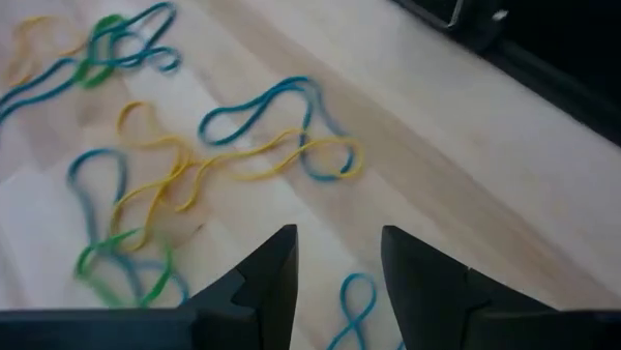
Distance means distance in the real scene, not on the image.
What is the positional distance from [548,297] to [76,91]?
0.349 meters

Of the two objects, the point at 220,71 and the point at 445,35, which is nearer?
the point at 445,35

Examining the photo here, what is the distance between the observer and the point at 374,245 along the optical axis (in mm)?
182

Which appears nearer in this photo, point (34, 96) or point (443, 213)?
point (443, 213)

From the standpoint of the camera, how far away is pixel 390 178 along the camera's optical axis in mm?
193

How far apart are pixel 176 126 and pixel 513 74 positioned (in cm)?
22.1

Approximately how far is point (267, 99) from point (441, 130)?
11.4 centimetres

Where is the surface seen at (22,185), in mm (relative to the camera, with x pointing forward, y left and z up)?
(249, 217, -8)

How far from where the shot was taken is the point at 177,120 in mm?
240

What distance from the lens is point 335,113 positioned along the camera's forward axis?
0.706 ft

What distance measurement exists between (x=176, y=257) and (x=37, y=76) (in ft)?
0.731

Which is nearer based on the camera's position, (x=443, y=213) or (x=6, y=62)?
(x=443, y=213)

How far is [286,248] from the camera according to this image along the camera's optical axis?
0.282 ft

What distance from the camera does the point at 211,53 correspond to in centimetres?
25.6

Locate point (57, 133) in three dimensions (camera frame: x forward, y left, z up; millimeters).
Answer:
(261, 198, 33)

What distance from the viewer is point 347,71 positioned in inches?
8.83

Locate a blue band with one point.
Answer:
[354, 318]

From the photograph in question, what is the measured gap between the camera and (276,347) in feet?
0.239
